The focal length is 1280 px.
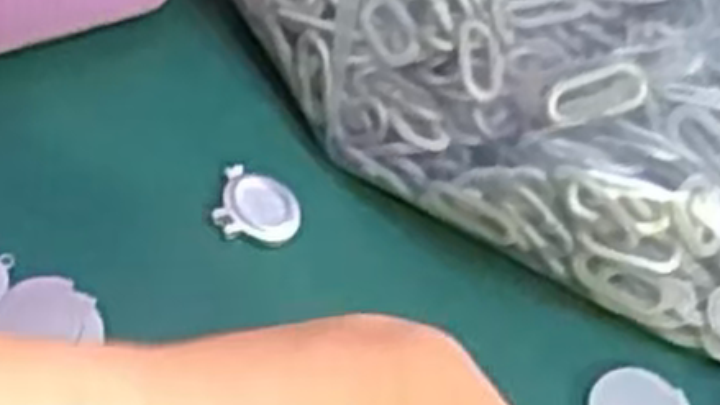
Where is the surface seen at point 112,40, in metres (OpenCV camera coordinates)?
(-0.076, -0.050, 0.388)

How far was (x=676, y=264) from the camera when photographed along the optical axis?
32.6cm

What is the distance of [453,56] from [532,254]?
6.0cm

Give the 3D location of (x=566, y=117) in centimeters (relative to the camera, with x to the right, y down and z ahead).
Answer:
(5.4, -2.2, 34.1)

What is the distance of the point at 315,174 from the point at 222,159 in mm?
27

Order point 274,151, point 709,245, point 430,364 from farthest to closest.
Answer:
1. point 274,151
2. point 709,245
3. point 430,364

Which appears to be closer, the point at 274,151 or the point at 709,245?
the point at 709,245

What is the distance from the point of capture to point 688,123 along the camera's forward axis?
1.108 ft

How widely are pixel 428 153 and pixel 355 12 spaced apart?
52 mm

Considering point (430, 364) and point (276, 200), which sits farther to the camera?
point (276, 200)

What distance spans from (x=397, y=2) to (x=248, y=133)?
0.058m

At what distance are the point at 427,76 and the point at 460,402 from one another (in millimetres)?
161

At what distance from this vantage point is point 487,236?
0.342 metres

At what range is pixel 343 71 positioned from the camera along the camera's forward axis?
366 mm

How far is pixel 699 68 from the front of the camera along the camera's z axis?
1.149ft

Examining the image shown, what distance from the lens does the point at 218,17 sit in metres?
0.400

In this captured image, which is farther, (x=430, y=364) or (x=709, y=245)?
(x=709, y=245)

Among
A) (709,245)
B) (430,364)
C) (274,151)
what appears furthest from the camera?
(274,151)

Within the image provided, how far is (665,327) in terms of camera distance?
33.8cm

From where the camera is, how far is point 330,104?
36.9cm

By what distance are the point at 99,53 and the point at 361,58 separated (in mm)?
81

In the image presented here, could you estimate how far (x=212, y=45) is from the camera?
391 millimetres

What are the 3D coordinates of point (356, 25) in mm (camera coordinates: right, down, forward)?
(-1, -51, 369)
